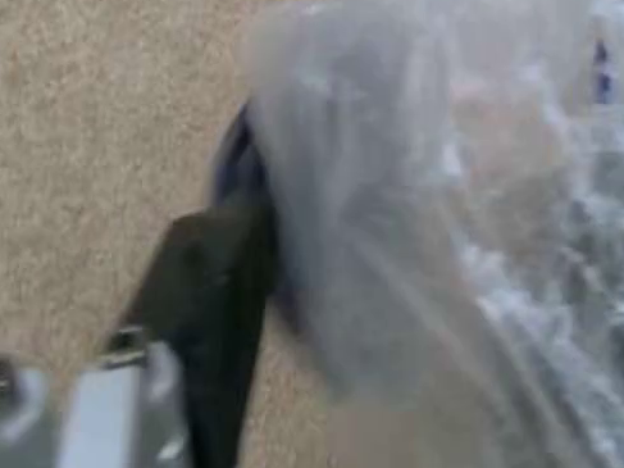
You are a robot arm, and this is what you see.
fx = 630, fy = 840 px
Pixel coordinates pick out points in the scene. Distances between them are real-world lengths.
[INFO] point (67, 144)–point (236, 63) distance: 94 mm.
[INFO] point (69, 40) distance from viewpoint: 355 mm.
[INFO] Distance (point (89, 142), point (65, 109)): 20 mm.
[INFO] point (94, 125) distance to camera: 347 mm.
